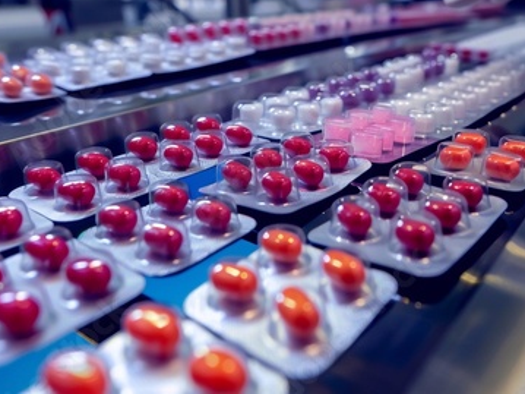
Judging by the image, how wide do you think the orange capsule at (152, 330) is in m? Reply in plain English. To grasp the orange capsule at (152, 330), the gripper must open about 0.014 metres.
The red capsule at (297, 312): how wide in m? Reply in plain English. Side to side, the width of the red capsule at (297, 312) is about 0.010 metres.
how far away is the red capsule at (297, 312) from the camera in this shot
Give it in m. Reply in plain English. Seen from the camera, the red capsule at (297, 312) lies at a depth of 0.196 metres.
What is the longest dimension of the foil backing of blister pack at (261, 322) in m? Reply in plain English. The longest visible dimension of the foil backing of blister pack at (261, 322) is 0.061 metres.
